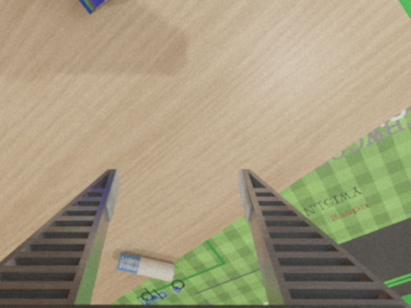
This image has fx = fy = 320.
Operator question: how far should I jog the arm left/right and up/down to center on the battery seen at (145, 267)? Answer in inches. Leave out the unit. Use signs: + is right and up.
(-1.1, -6.1)
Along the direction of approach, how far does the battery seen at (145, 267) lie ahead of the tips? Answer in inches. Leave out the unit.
2.8
